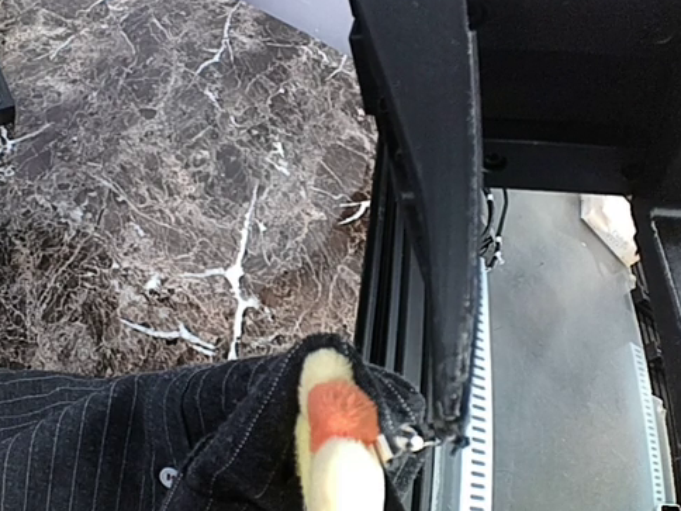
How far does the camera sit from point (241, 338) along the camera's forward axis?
350 mm

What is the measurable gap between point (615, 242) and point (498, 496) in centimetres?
55.2

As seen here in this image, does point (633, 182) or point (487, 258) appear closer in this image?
point (633, 182)

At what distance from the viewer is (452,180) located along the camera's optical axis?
2.79 inches

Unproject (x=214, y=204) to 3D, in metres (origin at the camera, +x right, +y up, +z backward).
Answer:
(-0.107, 0.043, -0.399)

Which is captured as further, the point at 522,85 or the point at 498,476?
the point at 498,476

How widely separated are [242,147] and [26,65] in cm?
23.2

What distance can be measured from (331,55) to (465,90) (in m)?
0.610

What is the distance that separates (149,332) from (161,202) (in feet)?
0.375

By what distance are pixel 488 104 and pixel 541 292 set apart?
530mm

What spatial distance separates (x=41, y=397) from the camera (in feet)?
0.785

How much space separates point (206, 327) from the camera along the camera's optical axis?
0.340 m

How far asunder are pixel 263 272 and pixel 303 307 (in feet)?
0.141

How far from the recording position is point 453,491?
1.207 ft

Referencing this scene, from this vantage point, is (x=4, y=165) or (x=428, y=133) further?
(x=4, y=165)

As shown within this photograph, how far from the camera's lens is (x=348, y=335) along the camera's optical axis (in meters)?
0.402

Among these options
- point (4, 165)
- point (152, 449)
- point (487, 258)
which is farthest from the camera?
point (487, 258)

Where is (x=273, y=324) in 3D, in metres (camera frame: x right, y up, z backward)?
(-0.052, -0.054, -0.371)

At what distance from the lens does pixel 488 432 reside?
1.381 feet

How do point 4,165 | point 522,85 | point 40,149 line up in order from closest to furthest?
point 522,85
point 4,165
point 40,149

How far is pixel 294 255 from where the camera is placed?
0.416 m

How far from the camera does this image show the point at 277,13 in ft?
2.130

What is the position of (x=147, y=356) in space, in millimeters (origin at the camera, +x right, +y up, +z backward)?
(-130, -69, -304)
